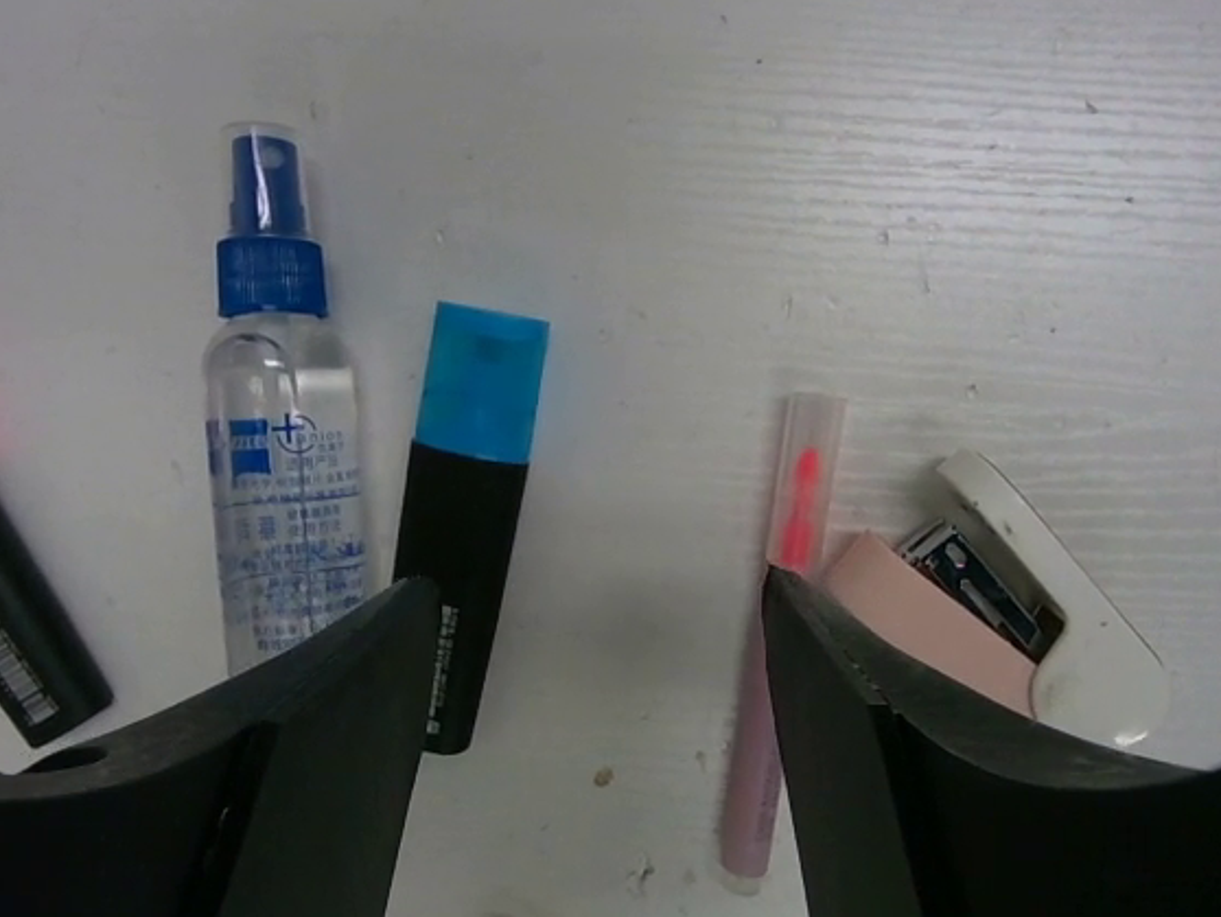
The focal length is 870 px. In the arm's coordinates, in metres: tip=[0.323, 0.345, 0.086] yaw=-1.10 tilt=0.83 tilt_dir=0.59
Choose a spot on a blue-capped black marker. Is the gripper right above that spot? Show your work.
Blue-capped black marker: at (467, 465)
Where the gripper would land: (639, 549)
Error right in the image ≈ -0.035 m
Error up in the image ≈ 0.021 m
Image right, in the arm's axes = (cos(yaw), sin(yaw)) = (cos(-1.10), sin(-1.10)) = (0.454, -0.891)
Image up, in the arm's axes = (-sin(yaw), cos(yaw)) = (0.891, 0.454)
Move = error right * image right + error up * image up = -0.035 * (0.454, -0.891) + 0.021 * (0.891, 0.454) = (0.003, 0.041) m
New position = tip + move = (0.323, 0.345) + (0.003, 0.041) = (0.326, 0.386) m
Length of the move = sqrt(0.003^2 + 0.041^2) = 0.041 m
Lined up (within 0.02 m)? 0.041 >= 0.02, so no
